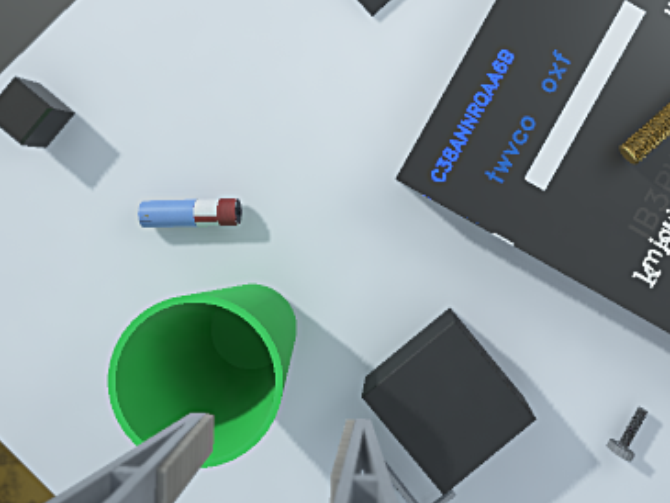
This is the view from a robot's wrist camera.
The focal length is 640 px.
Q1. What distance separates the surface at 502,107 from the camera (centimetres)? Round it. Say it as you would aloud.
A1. twenty-nine centimetres

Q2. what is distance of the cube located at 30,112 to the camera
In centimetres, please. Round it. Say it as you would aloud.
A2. thirty-three centimetres

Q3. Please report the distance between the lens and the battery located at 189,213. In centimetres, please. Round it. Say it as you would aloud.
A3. thirty-four centimetres

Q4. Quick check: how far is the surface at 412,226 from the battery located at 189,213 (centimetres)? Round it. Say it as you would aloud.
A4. twelve centimetres

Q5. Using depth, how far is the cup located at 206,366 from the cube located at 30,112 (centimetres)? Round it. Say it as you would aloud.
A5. fifteen centimetres

